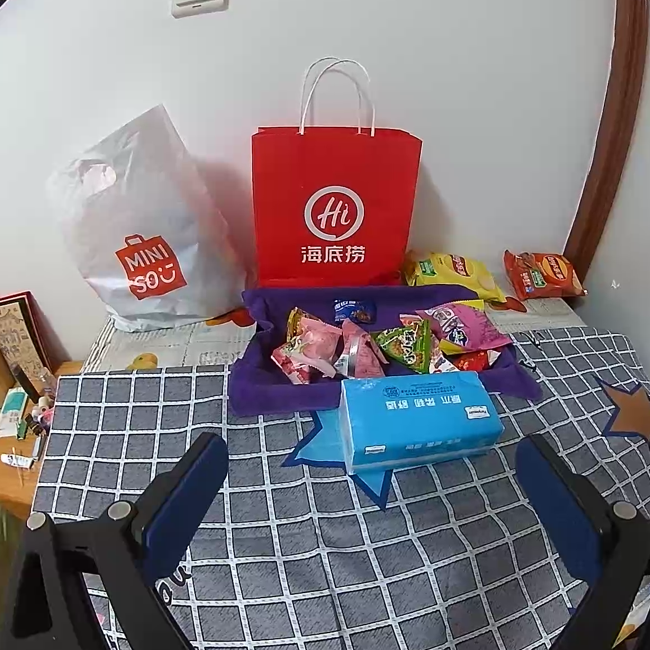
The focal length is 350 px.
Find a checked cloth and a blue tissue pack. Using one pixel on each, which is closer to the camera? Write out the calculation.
Checked cloth: pixel (321, 555), depth ≈ 25.5 cm
Blue tissue pack: pixel (417, 420), depth ≈ 32.3 cm
Compare the depths: 25.5 < 32.3
Closer: checked cloth
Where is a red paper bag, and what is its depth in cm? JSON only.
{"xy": [335, 206], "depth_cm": 45.8}
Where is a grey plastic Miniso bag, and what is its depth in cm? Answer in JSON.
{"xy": [147, 234], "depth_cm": 36.5}
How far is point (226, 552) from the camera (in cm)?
24.4
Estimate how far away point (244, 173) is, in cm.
48.5
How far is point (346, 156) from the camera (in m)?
0.412
